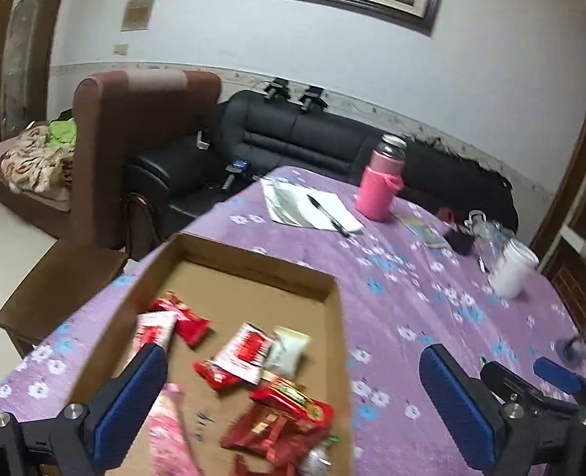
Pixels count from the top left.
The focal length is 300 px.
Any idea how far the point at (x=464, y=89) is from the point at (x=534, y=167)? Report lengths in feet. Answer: about 2 ft
